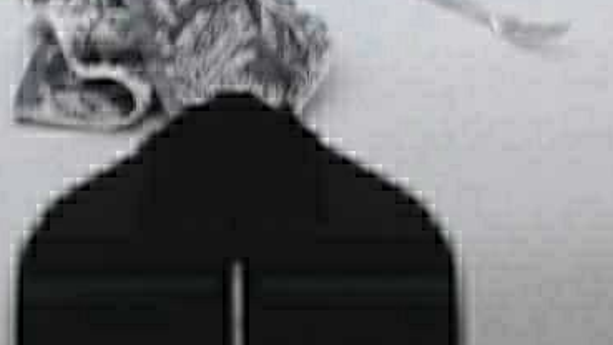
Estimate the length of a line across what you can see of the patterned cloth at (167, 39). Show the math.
Physical size ≈ 20.9 cm
Endpoints: (29, 46), (326, 31)
Size in the image = √((326 − 29)² + (46 − 31)²) = 297 px
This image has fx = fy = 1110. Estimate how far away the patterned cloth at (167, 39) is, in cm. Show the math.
Distance = focal length × physical size / size in the image = 1110 × 20.9 / 297 = 78.1 cm
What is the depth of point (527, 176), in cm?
75.4
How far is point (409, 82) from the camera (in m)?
0.812
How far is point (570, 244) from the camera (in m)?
0.714
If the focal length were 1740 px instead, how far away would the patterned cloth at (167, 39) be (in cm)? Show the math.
Distance = focal length × physical size / size in the image = 1740 × 20.9 / 297 = 122.4 cm
